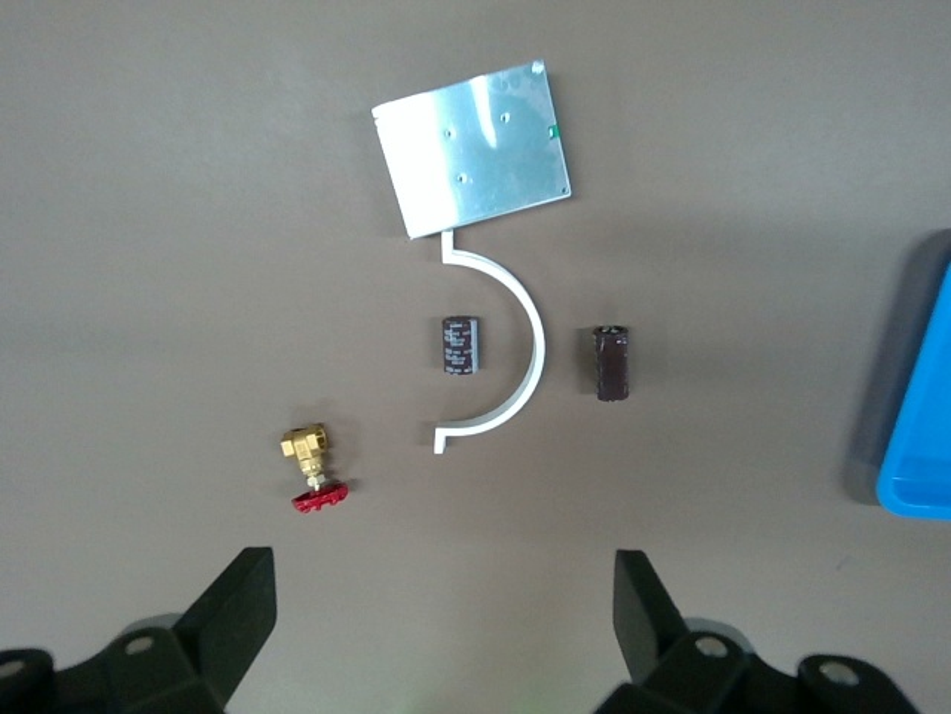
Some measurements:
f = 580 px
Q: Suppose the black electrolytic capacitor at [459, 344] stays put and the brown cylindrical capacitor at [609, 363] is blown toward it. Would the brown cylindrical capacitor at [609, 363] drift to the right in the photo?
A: no
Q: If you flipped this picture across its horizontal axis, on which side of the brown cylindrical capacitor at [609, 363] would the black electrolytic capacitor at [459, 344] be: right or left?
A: left
